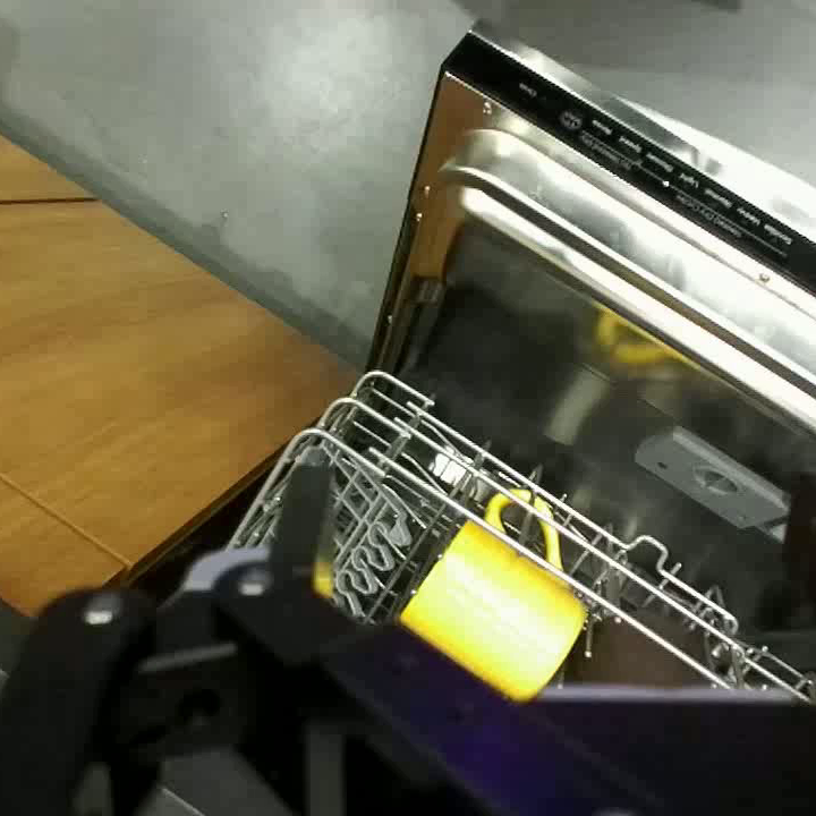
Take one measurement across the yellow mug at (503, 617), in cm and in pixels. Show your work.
Actual size ≈ 10.1 cm
Opposite edges: (432, 569), (564, 659)
Apparent size = √((564 − 432)² + (659 − 569)²) = 160 px
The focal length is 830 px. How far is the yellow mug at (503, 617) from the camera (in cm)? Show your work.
Depth = focal length × actual size / apparent size = 830 × 10.1 / 160 = 52.4 cm
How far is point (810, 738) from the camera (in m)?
0.09
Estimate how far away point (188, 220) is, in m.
1.29
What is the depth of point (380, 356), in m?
0.78
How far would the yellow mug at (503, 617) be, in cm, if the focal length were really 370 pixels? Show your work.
Depth = focal length × actual size / apparent size = 370 × 10.1 / 160 = 23.4 cm
